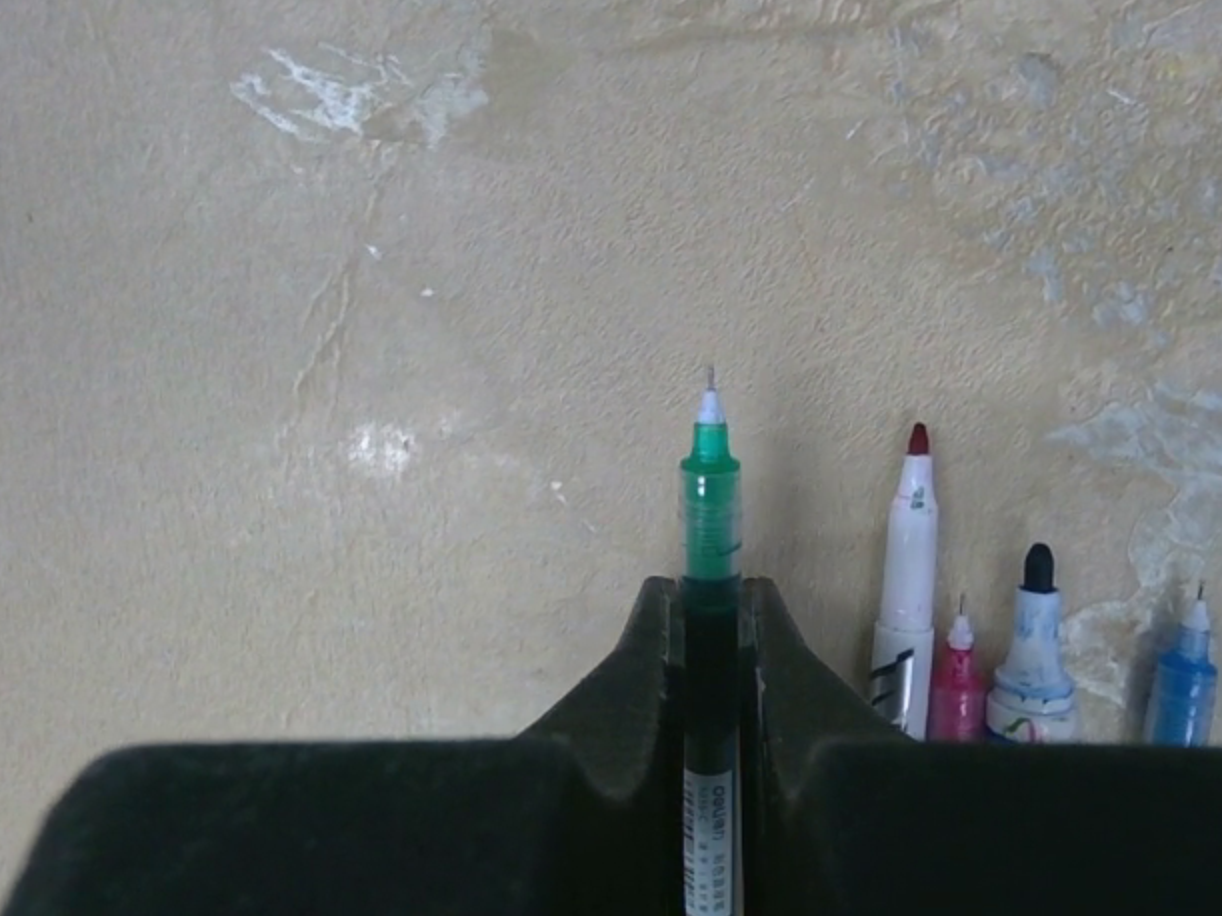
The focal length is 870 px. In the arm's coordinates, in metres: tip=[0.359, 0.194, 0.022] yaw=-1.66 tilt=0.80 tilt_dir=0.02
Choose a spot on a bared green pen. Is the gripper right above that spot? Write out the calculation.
Bared green pen: pixel (711, 481)
Where the gripper would land: (719, 617)
Offset right in the image: about 0.003 m
Offset up in the image: about 0.025 m
Image right, in the arm's axes = (cos(yaw), sin(yaw)) = (cos(-1.66), sin(-1.66)) = (-0.089, -0.996)
Image up, in the arm's axes = (-sin(yaw), cos(yaw)) = (0.996, -0.089)
Move = offset right * image right + offset up * image up = 0.003 * (-0.089, -0.996) + 0.025 * (0.996, -0.089) = (0.025, -0.005) m
Target = tip + move = (0.359, 0.194) + (0.025, -0.005) = (0.384, 0.189) m
Distance to move = sqrt(0.025^2 + (-0.005)^2) = 0.025 m
Lined up (within 0.02 m)? 0.025 >= 0.02, so no
